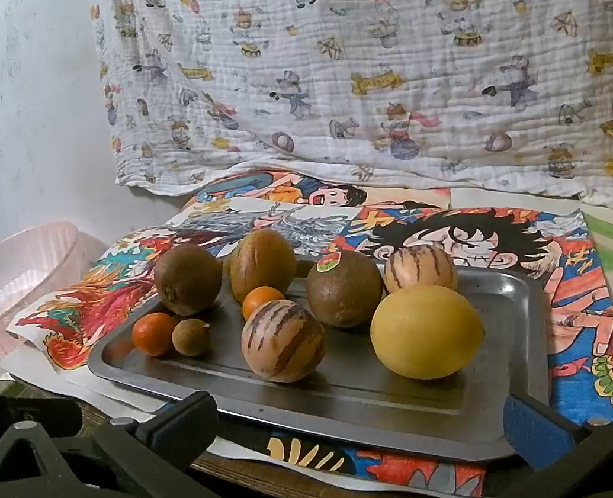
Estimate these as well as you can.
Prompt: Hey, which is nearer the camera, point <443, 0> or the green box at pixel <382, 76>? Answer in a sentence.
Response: This image doesn't seem to have a green box in it.

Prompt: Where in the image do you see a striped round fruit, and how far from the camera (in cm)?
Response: <285, 340>, 24 centimetres

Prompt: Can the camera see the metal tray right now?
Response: yes

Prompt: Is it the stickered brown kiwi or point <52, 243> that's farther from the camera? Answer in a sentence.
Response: For the stickered brown kiwi versus point <52, 243>, the deeper object is point <52, 243>.

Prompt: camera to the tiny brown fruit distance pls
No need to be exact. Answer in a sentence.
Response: The estimated depth of the tiny brown fruit from the camera is 30 centimetres.

